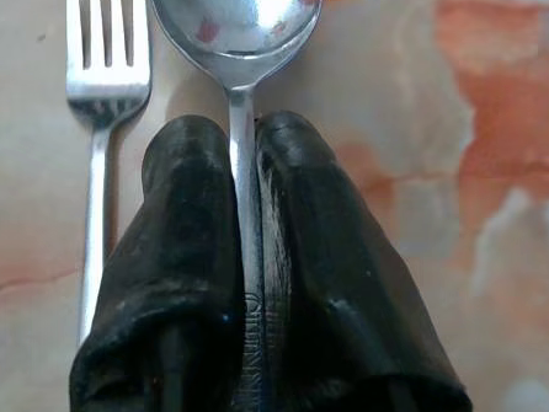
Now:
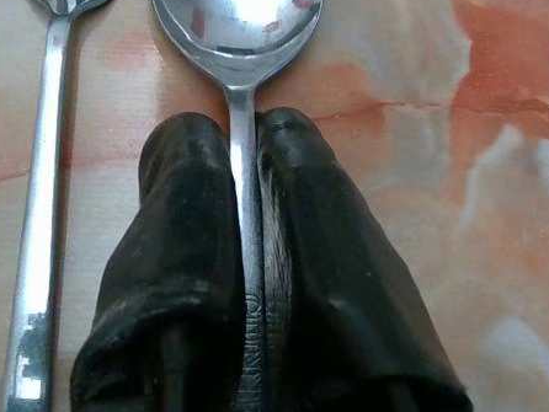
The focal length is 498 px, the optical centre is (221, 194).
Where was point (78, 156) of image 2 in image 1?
hidden
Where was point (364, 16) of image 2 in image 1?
[370, 97]
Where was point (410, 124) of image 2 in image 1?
[418, 196]
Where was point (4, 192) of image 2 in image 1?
[62, 288]
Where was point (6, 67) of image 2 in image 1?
[59, 175]
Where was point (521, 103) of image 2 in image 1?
[527, 166]
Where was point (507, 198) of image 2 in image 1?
[517, 261]
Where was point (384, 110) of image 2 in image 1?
[393, 184]
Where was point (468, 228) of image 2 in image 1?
[479, 292]
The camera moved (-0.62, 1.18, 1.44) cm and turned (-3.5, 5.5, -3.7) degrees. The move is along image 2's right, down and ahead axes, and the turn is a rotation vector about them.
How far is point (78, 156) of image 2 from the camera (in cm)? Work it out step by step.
Match in image 1: hidden, so can't triangulate
Depth ≈ 9.9 cm
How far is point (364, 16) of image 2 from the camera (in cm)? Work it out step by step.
Match in image 1: (370, 97)
Lens distortion: small
With the camera's turn undone = (370, 97) rotated by (3.5, -5.5, 3.7) degrees = (328, 76)
Shift in y = 76 - 16 = 60 px
Pixels from centre = 76 - 194 = -118 px
Depth = (focal length * move down - pixels from centre * move ahead) / shift = (498 * 1.18 - (-118) * 1.44) / 60 = (587.64 - (-169.92)) / 60 = 757.56 / 60 = 12.6 cm
